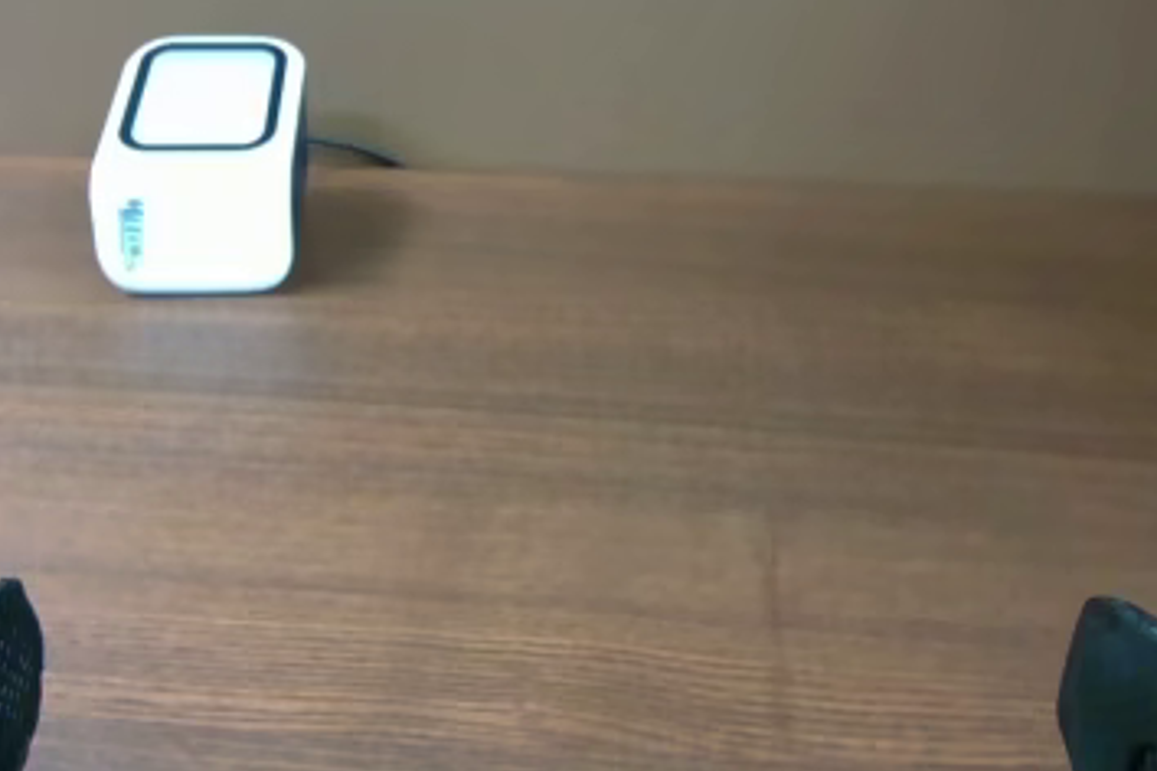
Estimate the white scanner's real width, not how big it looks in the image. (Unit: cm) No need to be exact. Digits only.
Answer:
9
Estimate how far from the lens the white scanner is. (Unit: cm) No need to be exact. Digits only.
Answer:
49
